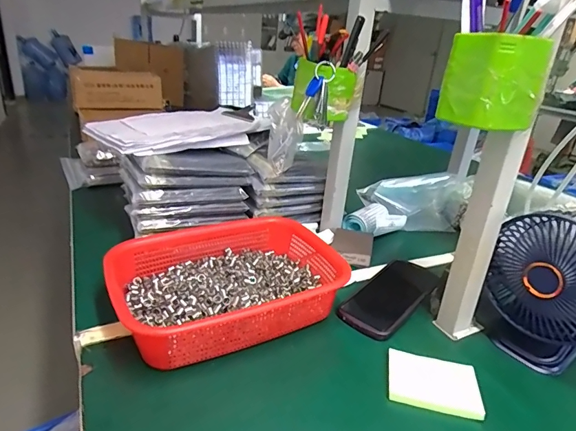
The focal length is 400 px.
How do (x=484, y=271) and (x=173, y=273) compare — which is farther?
(x=173, y=273)

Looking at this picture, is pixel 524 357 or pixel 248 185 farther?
pixel 248 185

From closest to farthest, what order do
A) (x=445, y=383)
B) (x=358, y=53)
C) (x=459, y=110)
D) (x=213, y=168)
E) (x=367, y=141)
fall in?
(x=459, y=110)
(x=445, y=383)
(x=358, y=53)
(x=213, y=168)
(x=367, y=141)

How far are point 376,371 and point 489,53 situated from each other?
353 mm

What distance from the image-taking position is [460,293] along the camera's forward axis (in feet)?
1.679

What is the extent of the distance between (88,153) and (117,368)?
0.761 m

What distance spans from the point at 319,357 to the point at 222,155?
1.293ft

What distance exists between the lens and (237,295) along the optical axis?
0.487 m

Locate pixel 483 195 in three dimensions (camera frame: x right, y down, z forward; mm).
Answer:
(223, -23, 458)

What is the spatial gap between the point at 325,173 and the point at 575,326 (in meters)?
0.443

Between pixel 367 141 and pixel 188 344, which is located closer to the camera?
pixel 188 344

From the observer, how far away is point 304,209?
0.768 m

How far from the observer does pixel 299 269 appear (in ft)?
1.943

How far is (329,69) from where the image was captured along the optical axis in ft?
1.956

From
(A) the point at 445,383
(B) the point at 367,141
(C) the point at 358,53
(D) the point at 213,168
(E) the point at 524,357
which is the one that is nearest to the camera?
(A) the point at 445,383

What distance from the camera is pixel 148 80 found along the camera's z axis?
1.372m

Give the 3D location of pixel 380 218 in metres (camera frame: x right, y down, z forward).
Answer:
(0.177, 0.006, 0.765)

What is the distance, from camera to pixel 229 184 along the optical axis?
693 millimetres

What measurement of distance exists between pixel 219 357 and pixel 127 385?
0.098m

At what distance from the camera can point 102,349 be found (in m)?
0.462

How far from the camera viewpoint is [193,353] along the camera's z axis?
438 mm

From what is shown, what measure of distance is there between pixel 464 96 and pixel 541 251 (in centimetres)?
22.7

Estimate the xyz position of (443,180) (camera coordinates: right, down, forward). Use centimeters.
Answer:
(32.1, -7.3, 83.0)
